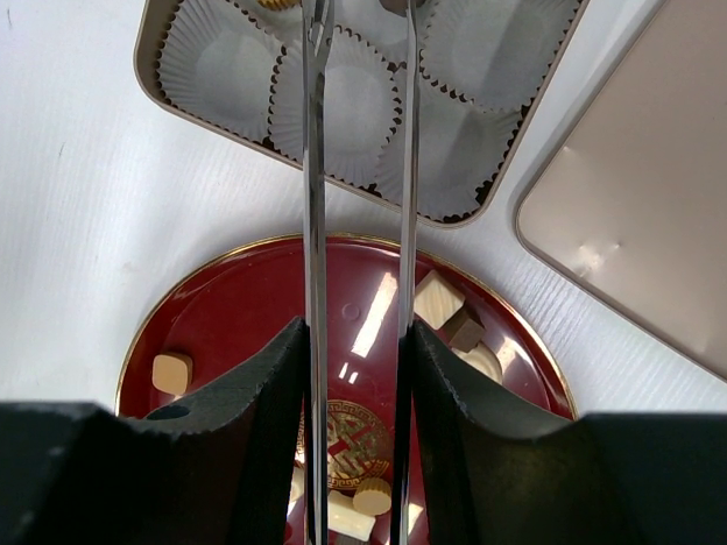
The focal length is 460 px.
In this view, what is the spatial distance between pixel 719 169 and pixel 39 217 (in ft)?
1.36

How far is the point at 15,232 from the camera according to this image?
31.1 centimetres

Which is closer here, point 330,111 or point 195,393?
point 195,393

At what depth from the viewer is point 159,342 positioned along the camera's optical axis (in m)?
0.30

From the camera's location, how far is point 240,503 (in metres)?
0.07

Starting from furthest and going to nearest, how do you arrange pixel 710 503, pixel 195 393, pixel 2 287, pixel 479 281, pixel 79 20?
1. pixel 2 287
2. pixel 79 20
3. pixel 479 281
4. pixel 195 393
5. pixel 710 503

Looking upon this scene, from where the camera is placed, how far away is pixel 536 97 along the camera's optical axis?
210 millimetres

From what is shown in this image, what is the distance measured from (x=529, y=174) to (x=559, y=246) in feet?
0.15

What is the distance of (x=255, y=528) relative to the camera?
0.08 meters

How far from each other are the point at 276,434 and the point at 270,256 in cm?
20.3

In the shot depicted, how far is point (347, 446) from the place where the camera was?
1.015 feet

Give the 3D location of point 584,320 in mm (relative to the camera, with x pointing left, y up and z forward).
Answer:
(-133, -29, 272)

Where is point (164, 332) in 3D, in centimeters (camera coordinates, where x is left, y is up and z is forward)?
(13.2, -4.0, 30.3)

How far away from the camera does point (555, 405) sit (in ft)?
0.90

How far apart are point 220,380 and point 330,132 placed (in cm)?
19.9

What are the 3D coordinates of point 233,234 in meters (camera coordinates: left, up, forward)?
(0.082, 0.024, 0.290)

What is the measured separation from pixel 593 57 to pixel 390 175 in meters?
0.12

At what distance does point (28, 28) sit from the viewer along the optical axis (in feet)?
0.91

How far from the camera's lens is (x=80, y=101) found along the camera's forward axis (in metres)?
0.28

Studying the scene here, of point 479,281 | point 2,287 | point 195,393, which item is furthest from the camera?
point 2,287

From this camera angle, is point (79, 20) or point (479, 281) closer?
point (479, 281)

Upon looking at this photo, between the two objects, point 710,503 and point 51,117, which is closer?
point 710,503

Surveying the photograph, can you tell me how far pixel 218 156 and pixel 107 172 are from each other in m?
0.08
